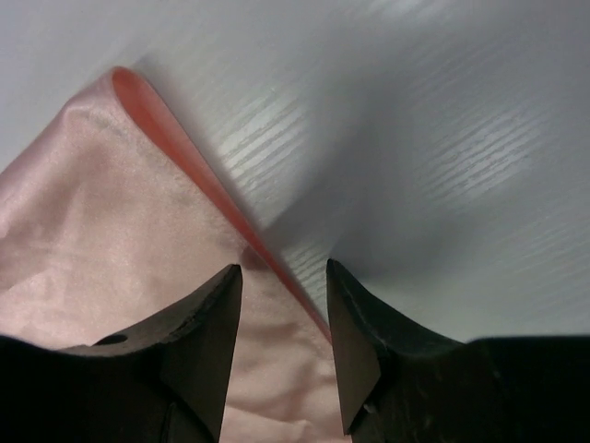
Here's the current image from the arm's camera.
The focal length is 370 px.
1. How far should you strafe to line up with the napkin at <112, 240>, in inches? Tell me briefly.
Estimate: 3.2 inches left.
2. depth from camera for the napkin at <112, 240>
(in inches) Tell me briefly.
It's about 6.7 inches away.
